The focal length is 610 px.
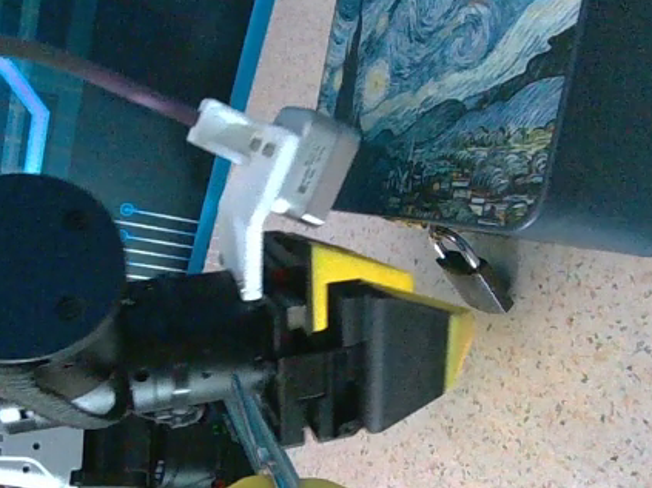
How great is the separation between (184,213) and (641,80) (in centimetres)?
67.2

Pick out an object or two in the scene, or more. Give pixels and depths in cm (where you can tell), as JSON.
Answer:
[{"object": "swirl-patterned box", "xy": [481, 51], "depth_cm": 22.3}, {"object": "padlock", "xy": [470, 270], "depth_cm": 28.6}, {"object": "white cable clip", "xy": [289, 167]}, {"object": "slim key", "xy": [262, 444]}]

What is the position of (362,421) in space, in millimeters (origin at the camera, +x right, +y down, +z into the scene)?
(15, 73, 245)

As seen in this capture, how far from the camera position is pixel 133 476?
19.02 inches

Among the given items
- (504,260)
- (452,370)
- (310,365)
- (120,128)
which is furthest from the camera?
(120,128)

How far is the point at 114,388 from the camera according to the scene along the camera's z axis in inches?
8.21

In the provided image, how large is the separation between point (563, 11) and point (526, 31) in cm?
1.4

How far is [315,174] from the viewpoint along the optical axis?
238mm

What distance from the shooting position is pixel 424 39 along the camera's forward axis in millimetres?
256

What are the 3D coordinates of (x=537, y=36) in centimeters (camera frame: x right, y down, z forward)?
(6.6, -6.5, 20.0)

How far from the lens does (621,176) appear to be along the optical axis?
202mm

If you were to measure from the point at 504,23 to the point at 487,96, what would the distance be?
0.080 ft

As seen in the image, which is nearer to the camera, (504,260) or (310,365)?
(310,365)

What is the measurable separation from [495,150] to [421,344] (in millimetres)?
79

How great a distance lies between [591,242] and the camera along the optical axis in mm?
210

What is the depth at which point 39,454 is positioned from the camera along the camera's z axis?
1.459 feet

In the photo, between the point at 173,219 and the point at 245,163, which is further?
the point at 173,219

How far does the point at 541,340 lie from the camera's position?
0.272 meters
